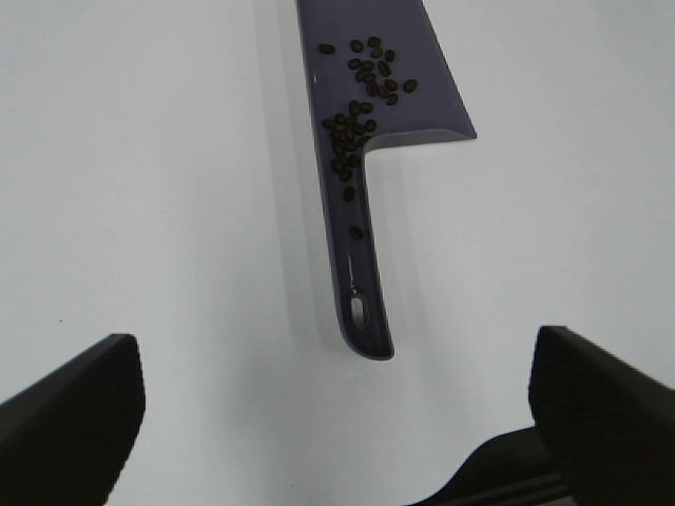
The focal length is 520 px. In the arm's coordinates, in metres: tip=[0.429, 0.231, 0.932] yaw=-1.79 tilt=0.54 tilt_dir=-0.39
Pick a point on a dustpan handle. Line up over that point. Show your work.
Dustpan handle: pixel (364, 286)
Where the gripper would land: (292, 334)
Error right in the picture ~ 0.048 m
Error up in the picture ~ 0.033 m
Picture right, in the arm's axes = (cos(yaw), sin(yaw)) = (cos(-1.79), sin(-1.79)) = (-0.217, -0.976)
Picture up, in the arm's axes = (-sin(yaw), cos(yaw)) = (0.976, -0.217)
Move = error right * picture right + error up * picture up = 0.048 * (-0.217, -0.976) + 0.033 * (0.976, -0.217) = (0.022, -0.054) m
New position = tip + move = (0.429, 0.231) + (0.022, -0.054) = (0.451, 0.177) m
Distance to move = sqrt(0.022**2 + (-0.054)**2) = 0.058 m
Lined up to begin with (within 0.02 m)? 0.058 >= 0.02, so no
